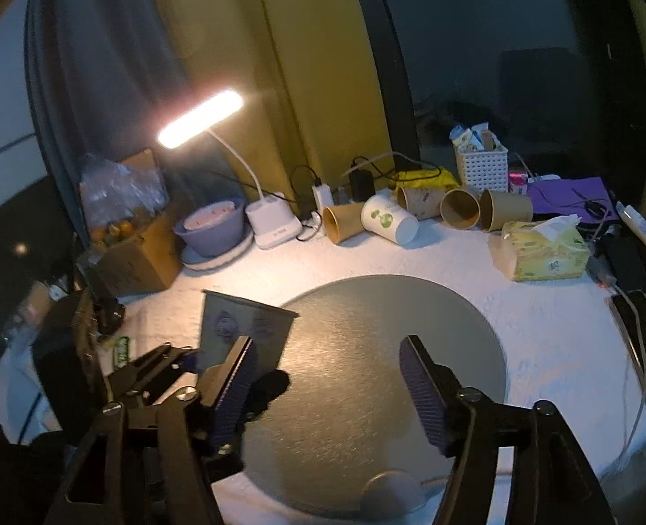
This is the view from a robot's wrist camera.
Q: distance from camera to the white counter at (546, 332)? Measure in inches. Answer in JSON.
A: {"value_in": 8.9}
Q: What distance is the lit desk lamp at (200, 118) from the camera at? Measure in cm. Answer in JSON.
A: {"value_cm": 35.6}
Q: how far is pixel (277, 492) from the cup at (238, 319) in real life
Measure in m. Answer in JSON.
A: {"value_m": 0.170}
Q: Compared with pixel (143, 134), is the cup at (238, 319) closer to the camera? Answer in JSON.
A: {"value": true}
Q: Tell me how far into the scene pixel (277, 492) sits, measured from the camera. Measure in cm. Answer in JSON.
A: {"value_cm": 17.7}
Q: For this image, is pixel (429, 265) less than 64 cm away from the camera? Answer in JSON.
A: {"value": true}
